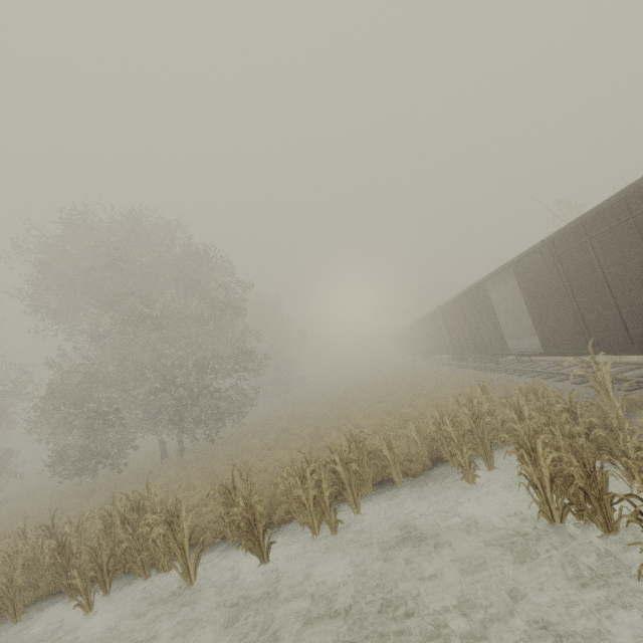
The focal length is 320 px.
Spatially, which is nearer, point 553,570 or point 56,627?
point 553,570

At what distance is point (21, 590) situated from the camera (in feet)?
27.5

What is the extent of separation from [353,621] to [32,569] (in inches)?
363

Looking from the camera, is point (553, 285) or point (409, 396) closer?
point (553, 285)

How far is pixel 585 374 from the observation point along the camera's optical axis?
802 cm

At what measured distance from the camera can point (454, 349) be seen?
75.9 ft

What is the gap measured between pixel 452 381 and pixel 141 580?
57.1 feet

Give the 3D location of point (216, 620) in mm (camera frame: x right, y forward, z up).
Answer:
(-1954, 5984, -5564)

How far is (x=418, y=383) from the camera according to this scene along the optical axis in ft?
79.5

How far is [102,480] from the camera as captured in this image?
21.7m

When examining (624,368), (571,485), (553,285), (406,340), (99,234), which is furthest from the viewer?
(406,340)

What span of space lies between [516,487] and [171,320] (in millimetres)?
19304

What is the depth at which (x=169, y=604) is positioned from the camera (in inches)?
268

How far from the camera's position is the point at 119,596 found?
7547mm

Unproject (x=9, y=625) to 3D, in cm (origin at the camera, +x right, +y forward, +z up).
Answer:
(-738, 760, -719)

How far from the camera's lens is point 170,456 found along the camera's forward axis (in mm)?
22703

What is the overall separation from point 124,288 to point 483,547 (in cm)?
1955

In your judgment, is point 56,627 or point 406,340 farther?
point 406,340

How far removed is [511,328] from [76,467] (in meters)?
28.2

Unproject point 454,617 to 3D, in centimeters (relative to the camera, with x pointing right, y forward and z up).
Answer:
(195, 471, -434)

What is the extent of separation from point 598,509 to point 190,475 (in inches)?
621

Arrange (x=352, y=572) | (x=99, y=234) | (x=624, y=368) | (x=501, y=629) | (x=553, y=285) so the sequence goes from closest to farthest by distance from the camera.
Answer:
(x=501, y=629) < (x=352, y=572) < (x=553, y=285) < (x=624, y=368) < (x=99, y=234)

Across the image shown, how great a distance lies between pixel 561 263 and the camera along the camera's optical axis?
938 centimetres
